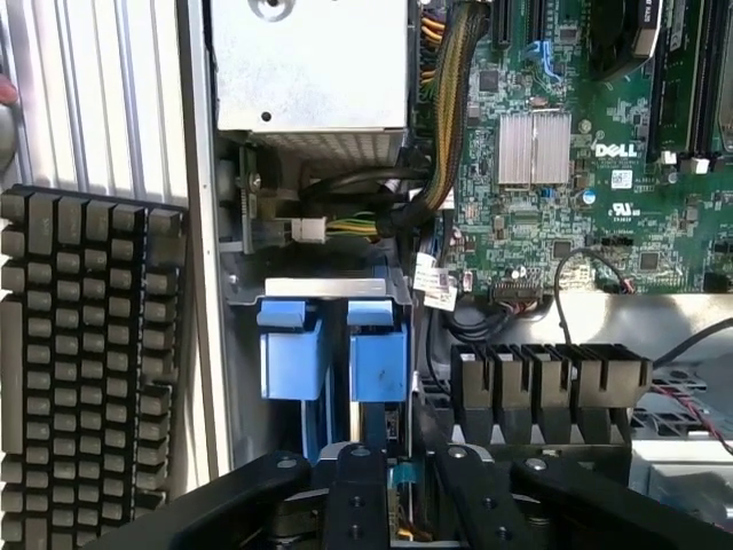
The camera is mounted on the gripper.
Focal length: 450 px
| camera-to-black keyboard distance | 30 centimeters |
| the finned silver heatsink at (533, 148) width estimate | 4 centimeters |
